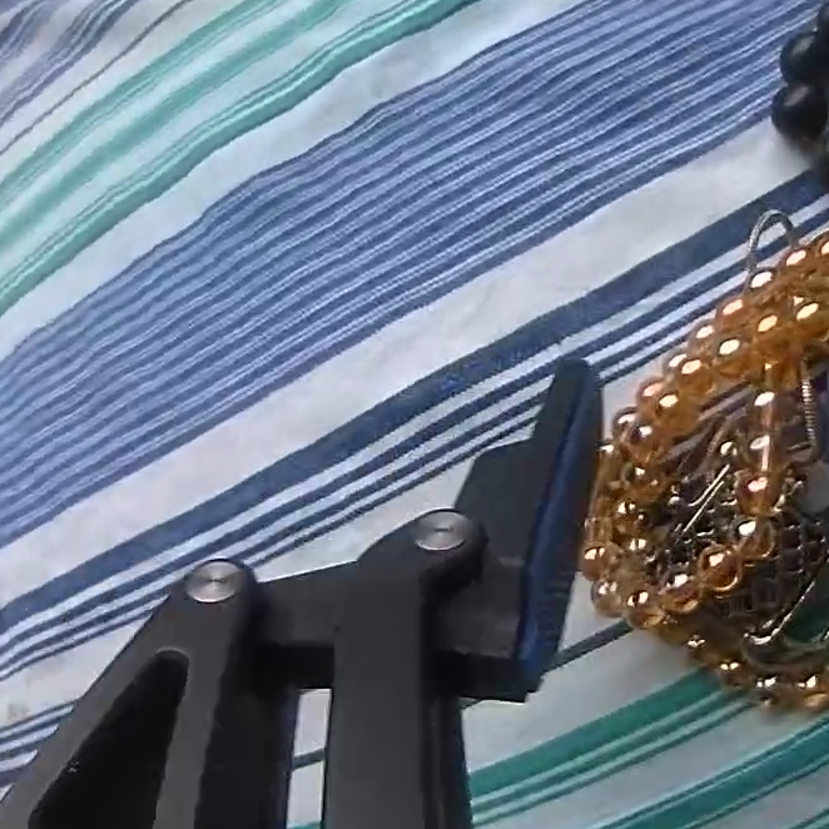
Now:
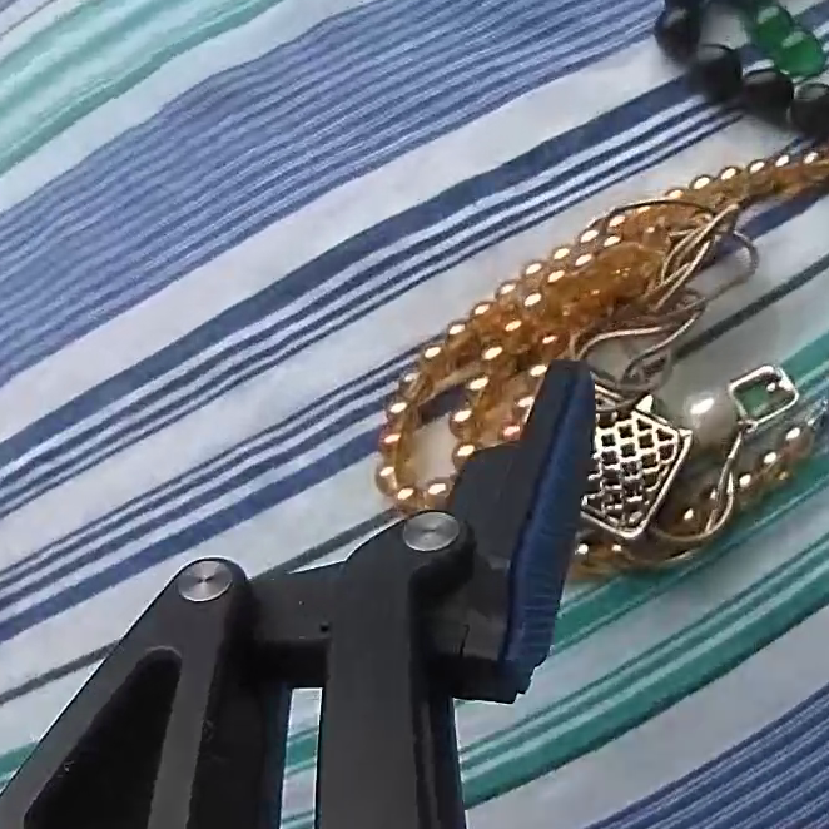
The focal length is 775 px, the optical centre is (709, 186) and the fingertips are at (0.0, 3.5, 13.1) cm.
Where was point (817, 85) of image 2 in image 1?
out of view
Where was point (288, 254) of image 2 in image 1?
[343, 402]
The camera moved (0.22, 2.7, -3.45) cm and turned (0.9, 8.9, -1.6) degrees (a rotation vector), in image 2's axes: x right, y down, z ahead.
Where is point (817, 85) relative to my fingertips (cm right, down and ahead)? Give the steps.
Match in image 1: out of view, so can't triangulate
Depth by eye ≈ 18.5 cm
Right of the camera = (x - centre x) · depth / focal length = (817 - 709) · 18.5 / 775 = 2.6 cm
Down from the camera = (y - centre y) · depth / focal length = (85 - 186) · 18.5 / 775 = -2.4 cm
From the fingertips = (right, down, depth) - fingertips = (2.6, -2.4, 18.5) - (0.0, 3.5, 13.1) = (2.6, -5.9, 5.4) cm
Between the fingers? no
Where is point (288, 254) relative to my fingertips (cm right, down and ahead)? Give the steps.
Match in image 1: (343, 402)
Lens distortion: too large to triangulate
Depth by eye ≈ 16.0 cm
Right of the camera ≈ -9.7 cm
Down from the camera ≈ 1.6 cm
From the fingertips = (right, down, depth) - fingertips = (-9.7, 1.6, 16.0) - (0.0, 3.5, 13.1) = (-9.7, -1.9, 2.9) cm
Between the fingers? no
